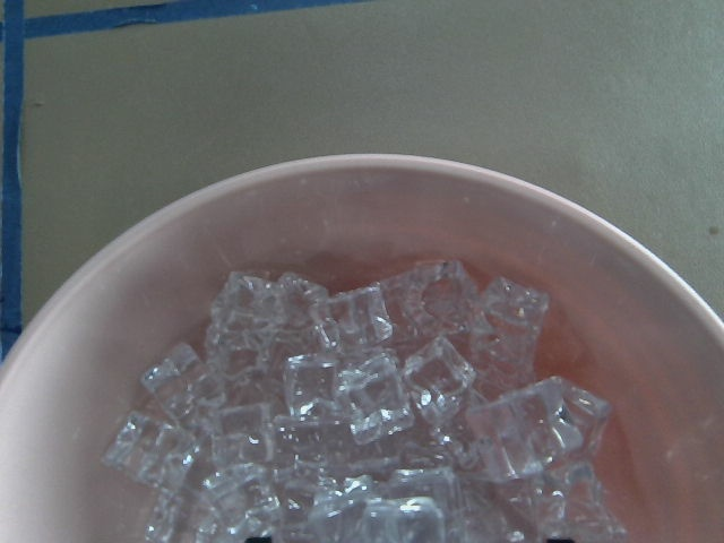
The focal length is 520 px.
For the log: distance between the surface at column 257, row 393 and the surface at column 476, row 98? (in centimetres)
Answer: 15.5 cm
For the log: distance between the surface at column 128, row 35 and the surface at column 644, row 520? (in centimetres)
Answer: 28.4 cm
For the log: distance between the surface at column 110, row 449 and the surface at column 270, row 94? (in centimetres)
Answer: 15.8 cm
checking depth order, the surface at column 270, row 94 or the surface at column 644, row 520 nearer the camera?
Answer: The surface at column 644, row 520
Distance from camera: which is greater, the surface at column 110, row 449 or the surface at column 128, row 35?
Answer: The surface at column 128, row 35
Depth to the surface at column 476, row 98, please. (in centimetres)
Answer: 23.0 cm
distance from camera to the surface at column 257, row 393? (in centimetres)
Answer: 17.7 cm
